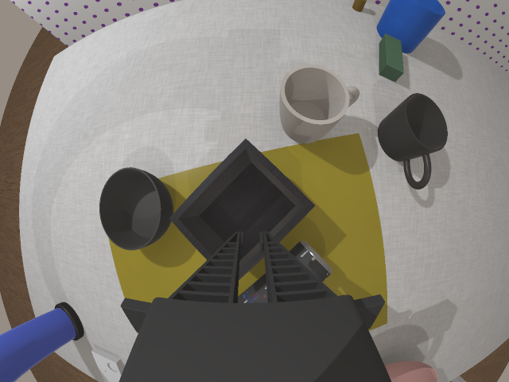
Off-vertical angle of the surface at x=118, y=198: 13 degrees
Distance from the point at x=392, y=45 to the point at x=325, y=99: 184 millimeters
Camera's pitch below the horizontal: 84 degrees
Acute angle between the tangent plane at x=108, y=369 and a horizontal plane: 3 degrees
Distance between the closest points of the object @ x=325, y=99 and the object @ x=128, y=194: 161 millimeters
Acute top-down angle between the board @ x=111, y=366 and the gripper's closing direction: 90 degrees
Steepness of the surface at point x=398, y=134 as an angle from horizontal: 89 degrees
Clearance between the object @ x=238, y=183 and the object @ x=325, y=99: 47 millimeters
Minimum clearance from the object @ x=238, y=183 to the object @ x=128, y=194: 21 millimeters
